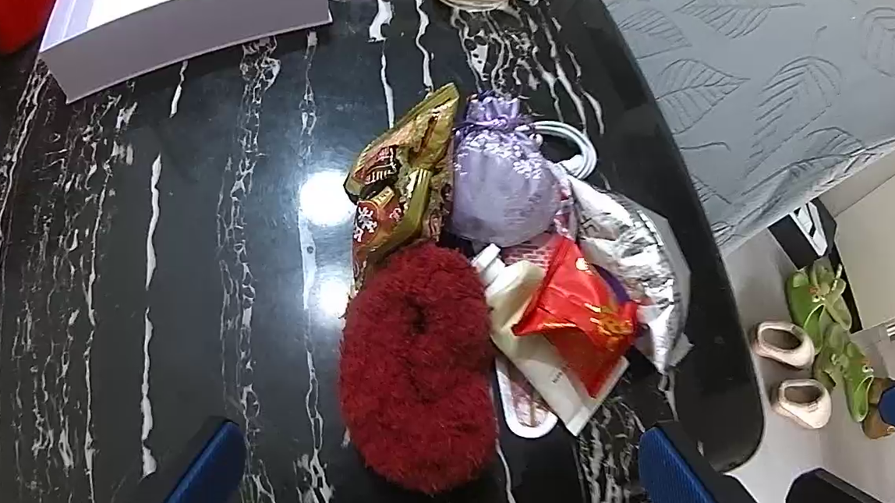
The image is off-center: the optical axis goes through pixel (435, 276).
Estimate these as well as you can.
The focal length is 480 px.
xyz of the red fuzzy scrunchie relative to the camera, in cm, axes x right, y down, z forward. (-1.0, 3.7, 20.0)
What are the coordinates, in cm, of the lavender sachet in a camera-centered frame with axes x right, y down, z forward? (3.3, -4.6, 23.5)
